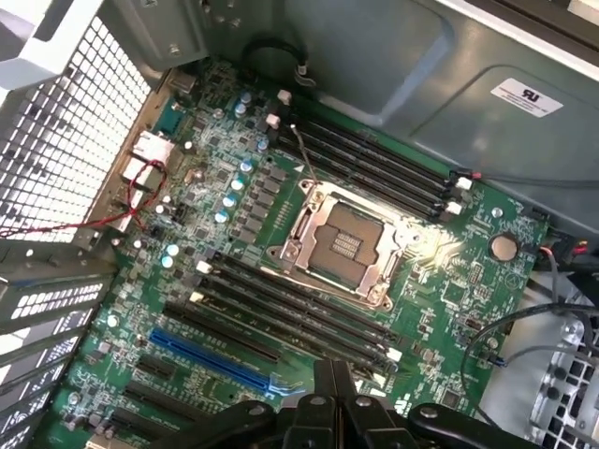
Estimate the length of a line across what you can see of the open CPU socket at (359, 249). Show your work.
True size: about 8.2 cm
Opposite edges: (294, 225), (397, 264)
Size in the image = sqrt((397 - 294)^2 + (264 - 225)^2) = 110 px
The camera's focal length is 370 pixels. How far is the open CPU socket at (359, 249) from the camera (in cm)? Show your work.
Depth = focal length * true size / size in the image = 370 * 8.2 / 110 = 27.6 cm
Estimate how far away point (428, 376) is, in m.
0.275
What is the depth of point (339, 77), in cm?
24.6
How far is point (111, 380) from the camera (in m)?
0.259
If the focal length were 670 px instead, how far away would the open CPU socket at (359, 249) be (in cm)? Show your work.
Depth = focal length * true size / size in the image = 670 * 8.2 / 110 = 49.9 cm
